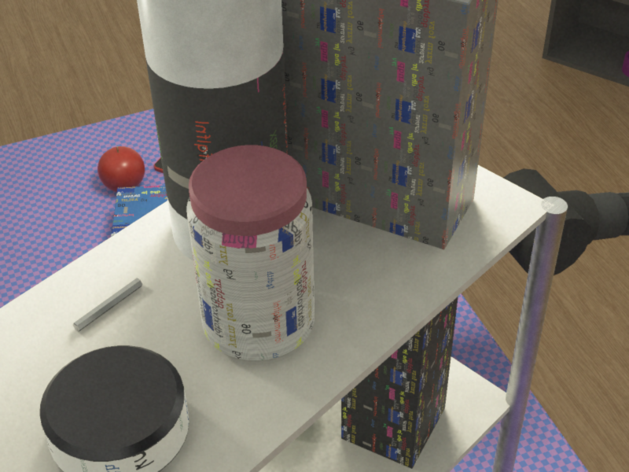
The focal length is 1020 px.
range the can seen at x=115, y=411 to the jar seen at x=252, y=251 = 12 cm
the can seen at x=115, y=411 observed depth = 59 cm
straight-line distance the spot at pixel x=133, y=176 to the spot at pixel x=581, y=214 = 66 cm
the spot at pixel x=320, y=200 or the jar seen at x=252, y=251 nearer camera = The jar seen at x=252, y=251
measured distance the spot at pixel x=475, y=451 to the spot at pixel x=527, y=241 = 25 cm
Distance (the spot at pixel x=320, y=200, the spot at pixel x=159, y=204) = 69 cm
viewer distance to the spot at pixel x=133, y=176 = 149 cm
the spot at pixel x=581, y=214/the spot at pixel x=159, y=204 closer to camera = The spot at pixel x=581, y=214
